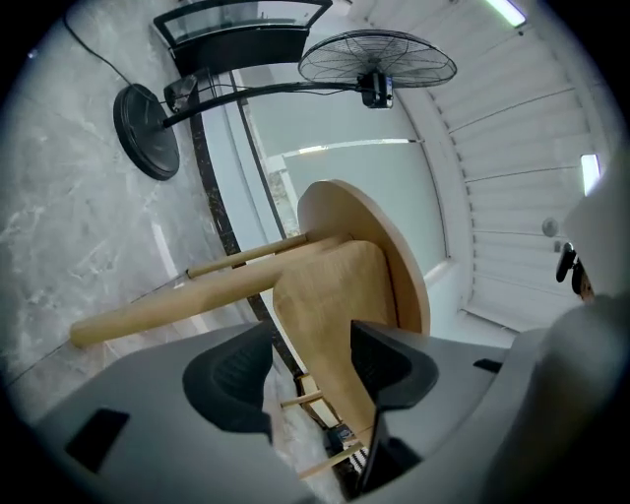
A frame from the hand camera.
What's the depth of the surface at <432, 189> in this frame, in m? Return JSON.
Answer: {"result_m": 1.774}
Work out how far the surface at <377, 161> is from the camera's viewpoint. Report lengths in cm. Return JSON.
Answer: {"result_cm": 145.7}
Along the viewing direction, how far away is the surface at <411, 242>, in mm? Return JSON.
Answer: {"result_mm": 1698}
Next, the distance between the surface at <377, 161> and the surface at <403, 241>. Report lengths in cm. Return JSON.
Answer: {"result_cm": 173.0}
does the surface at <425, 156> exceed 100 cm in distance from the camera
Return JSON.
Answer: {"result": true}
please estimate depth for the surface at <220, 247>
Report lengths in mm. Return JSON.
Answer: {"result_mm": 868}
